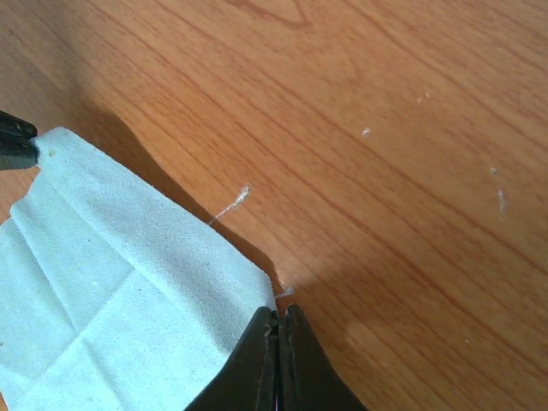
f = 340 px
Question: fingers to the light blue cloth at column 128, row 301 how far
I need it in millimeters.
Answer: 57

